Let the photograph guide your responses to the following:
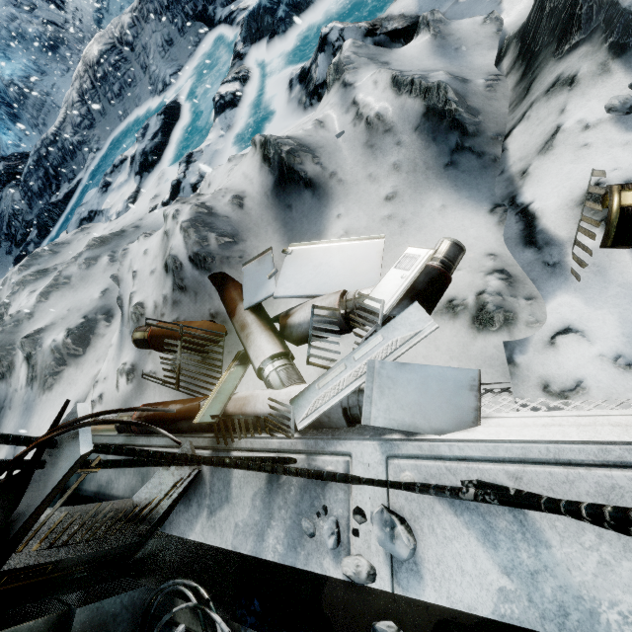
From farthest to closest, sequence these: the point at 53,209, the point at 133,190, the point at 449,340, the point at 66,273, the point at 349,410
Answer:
the point at 53,209
the point at 133,190
the point at 66,273
the point at 449,340
the point at 349,410

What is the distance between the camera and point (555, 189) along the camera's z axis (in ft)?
6.00

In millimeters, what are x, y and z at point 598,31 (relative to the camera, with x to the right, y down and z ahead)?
(1659, -1671, 1854)

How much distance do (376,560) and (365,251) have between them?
1.80 metres

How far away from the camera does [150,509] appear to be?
2135 mm

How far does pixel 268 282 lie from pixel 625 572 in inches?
91.2

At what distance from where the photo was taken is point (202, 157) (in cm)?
640

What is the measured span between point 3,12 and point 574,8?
29718 millimetres

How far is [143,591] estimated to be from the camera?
2031 mm

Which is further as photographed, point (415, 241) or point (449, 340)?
point (415, 241)

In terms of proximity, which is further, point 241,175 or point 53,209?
point 53,209

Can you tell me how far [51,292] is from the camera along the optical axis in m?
5.77

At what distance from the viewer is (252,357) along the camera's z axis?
2.29m

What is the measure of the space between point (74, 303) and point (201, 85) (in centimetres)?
728

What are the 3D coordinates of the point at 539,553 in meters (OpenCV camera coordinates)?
(0.81, 0.86, 1.15)

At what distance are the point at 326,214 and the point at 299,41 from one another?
19.7 ft

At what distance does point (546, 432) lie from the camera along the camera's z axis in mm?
1287

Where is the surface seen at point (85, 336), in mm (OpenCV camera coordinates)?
(-3520, 309, 4824)

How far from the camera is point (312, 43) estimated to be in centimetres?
642

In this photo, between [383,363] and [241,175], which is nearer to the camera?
[383,363]

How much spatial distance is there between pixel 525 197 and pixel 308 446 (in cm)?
203

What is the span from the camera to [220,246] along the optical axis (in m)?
3.18

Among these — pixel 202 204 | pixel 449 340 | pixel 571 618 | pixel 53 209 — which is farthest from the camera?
pixel 53 209
